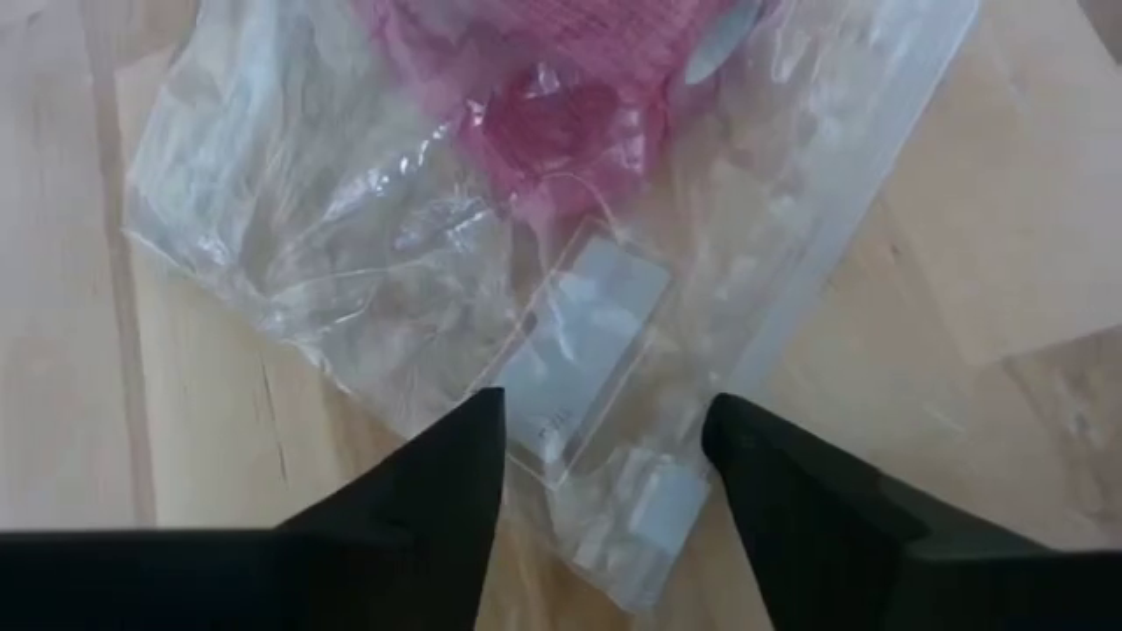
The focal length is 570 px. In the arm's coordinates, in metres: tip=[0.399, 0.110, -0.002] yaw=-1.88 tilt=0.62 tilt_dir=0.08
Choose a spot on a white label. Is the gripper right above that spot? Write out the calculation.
White label: at (593, 309)
Where the gripper would land: (619, 413)
Error right in the image ~ -0.005 m
Error up in the image ~ 0.022 m
Image right, in the arm's axes = (cos(yaw), sin(yaw)) = (cos(-1.88), sin(-1.88)) = (-0.304, -0.953)
Image up, in the arm's axes = (-sin(yaw), cos(yaw)) = (0.953, -0.304)
Move = error right * image right + error up * image up = -0.005 * (-0.304, -0.953) + 0.022 * (0.953, -0.304) = (0.022, -0.002) m
Goal = tip + move = (0.399, 0.110) + (0.022, -0.002) = (0.421, 0.108) m
Length of the move = sqrt(0.022**2 + (-0.002)**2) = 0.022 m
Lined up (within 0.02 m)? 0.022 >= 0.02, so no
